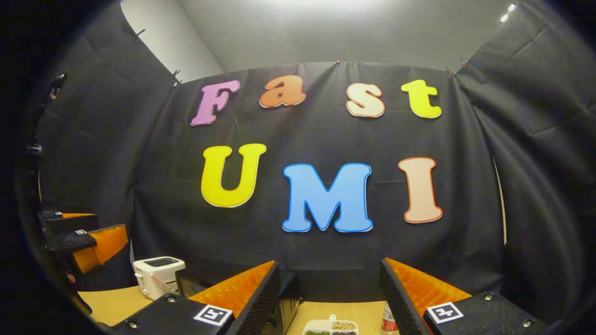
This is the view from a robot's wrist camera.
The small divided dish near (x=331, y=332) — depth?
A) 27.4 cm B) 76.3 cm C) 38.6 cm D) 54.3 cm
C
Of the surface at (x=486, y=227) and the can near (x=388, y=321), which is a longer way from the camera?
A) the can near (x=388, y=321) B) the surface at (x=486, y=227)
B
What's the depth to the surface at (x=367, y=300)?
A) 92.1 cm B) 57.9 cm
B
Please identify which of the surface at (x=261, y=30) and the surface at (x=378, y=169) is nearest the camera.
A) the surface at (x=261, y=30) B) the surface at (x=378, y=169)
B
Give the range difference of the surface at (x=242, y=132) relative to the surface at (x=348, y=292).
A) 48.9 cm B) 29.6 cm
B
